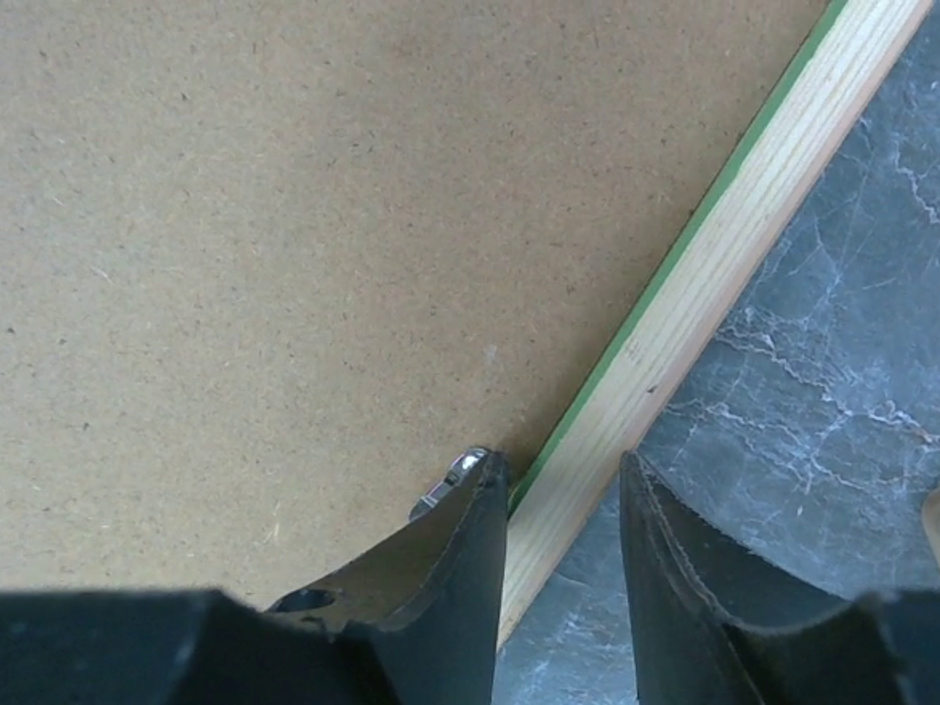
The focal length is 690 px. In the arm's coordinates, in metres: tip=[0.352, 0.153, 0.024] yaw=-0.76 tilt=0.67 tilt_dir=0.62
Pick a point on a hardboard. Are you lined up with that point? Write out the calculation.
Hardboard: pixel (287, 225)
Where the gripper would land if it went straight down: (564, 466)
Offset right in the image: about -0.054 m
Offset up in the image: about 0.051 m
Image right, in the arm's axes = (cos(yaw), sin(yaw)) = (cos(-0.76), sin(-0.76)) = (0.725, -0.689)
Image up, in the arm's axes = (-sin(yaw), cos(yaw)) = (0.689, 0.725)
Move = offset right * image right + offset up * image up = -0.054 * (0.725, -0.689) + 0.051 * (0.689, 0.725) = (-0.004, 0.074) m
New position = tip + move = (0.352, 0.153) + (-0.004, 0.074) = (0.348, 0.227) m
Length of the move = sqrt((-0.004)^2 + 0.074^2) = 0.074 m
Lined up (within 0.02 m)? 0.074 >= 0.02, so no
